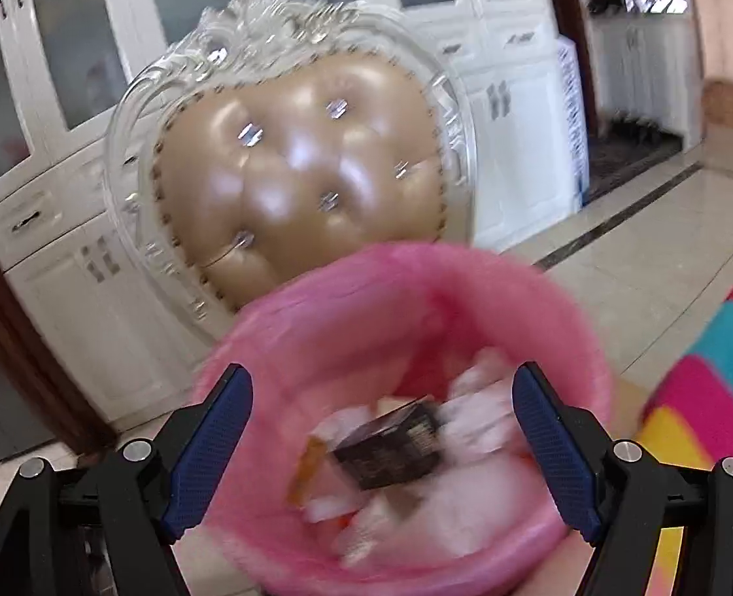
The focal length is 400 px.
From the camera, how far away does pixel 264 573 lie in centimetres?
13.7

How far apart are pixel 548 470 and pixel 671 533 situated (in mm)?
108

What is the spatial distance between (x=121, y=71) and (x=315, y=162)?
862 mm

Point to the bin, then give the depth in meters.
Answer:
[413,293], 0.296 meters

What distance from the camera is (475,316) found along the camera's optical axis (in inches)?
11.20

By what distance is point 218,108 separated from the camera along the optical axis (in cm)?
45.3

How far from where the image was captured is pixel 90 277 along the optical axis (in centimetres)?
109.4

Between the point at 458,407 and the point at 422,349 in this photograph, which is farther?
the point at 422,349

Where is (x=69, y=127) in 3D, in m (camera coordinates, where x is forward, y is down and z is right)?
(0.861, -0.469, -0.876)

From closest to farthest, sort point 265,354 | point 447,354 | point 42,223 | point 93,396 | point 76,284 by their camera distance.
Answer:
point 265,354 → point 447,354 → point 42,223 → point 76,284 → point 93,396

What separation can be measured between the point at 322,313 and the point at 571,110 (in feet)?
5.898

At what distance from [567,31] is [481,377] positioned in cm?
317.5

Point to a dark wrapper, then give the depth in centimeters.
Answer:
[390, 447], 23.7 centimeters

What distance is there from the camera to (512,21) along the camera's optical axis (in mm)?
1227

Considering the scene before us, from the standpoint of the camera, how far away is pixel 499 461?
0.623 feet

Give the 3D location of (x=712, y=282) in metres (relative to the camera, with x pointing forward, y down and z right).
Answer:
(1.120, -0.028, 1.316)

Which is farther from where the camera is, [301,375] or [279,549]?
[301,375]

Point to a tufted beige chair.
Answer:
(295, 175)

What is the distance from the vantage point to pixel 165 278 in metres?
0.461

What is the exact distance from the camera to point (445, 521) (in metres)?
0.166
